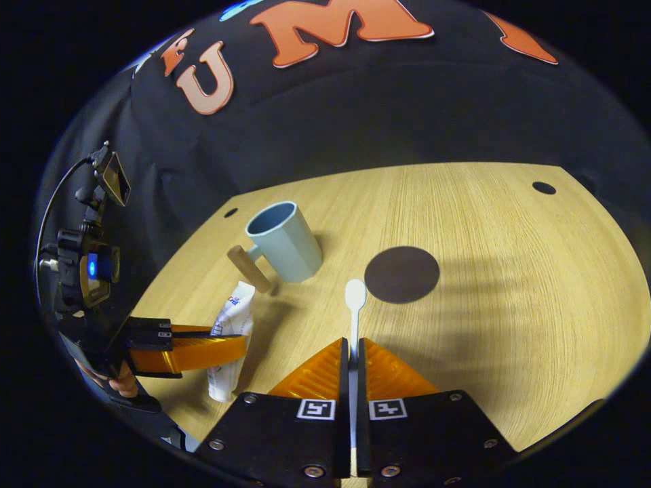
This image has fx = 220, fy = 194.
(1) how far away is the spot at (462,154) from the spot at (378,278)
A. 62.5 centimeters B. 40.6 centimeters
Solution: B
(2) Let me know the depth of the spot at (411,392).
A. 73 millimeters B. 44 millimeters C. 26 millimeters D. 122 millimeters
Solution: A
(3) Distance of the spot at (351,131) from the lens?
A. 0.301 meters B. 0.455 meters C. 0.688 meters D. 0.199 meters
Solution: B
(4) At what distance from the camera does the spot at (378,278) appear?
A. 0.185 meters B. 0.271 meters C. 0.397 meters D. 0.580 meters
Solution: B
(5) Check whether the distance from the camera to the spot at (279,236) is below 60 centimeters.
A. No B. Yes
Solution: B
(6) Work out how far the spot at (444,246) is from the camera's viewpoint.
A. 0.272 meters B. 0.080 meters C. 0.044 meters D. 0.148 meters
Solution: A
